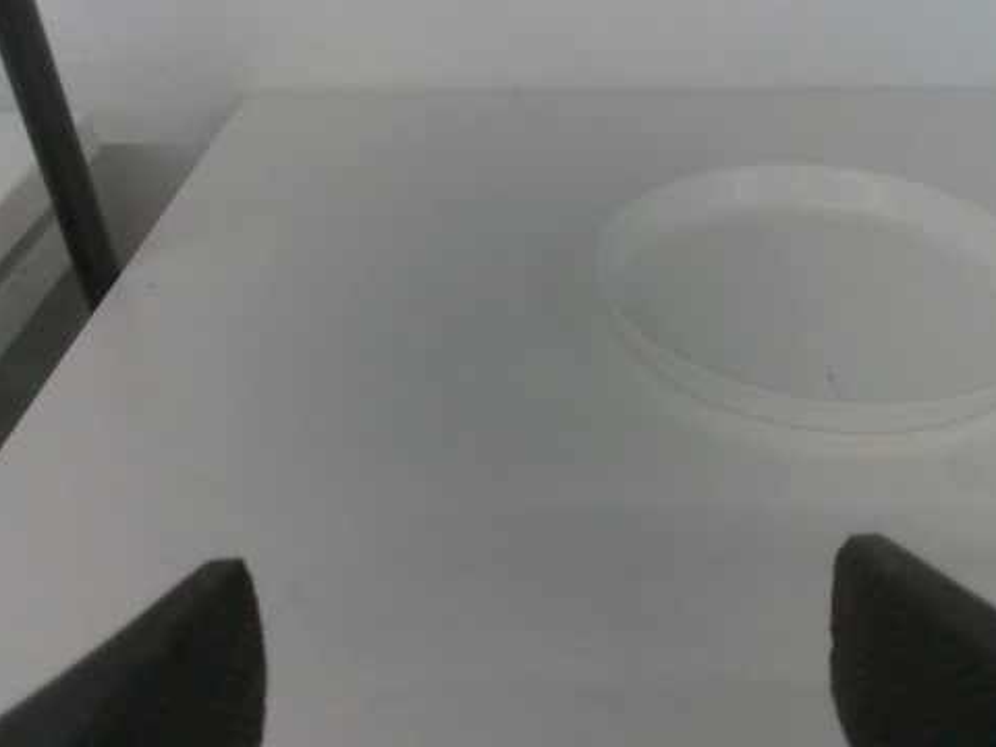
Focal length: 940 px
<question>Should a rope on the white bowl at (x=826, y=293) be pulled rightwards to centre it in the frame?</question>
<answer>no</answer>
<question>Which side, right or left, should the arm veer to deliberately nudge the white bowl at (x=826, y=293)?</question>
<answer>right</answer>
